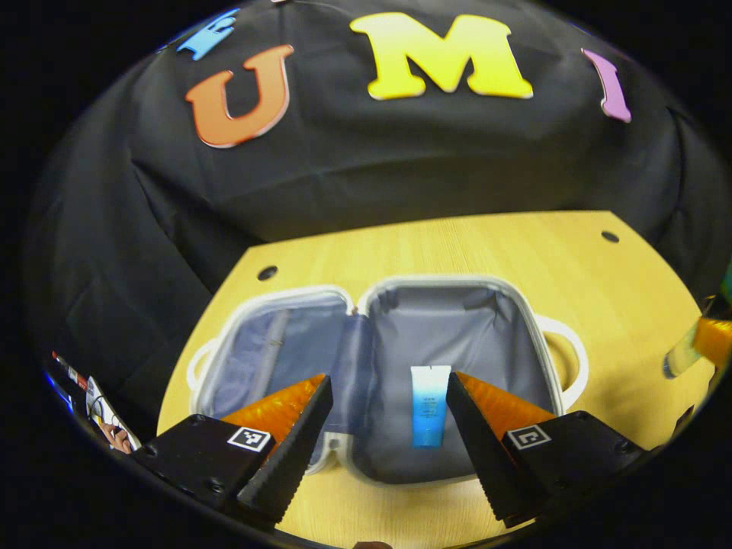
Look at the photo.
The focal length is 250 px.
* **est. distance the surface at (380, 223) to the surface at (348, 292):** 9 in.
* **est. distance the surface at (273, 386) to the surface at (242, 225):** 20 in.
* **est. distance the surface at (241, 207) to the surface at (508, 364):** 26 in.
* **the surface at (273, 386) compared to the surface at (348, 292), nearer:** The surface at (273, 386).
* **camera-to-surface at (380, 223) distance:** 22 in.
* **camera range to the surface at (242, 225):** 23 in.
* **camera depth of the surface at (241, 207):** 21 in.
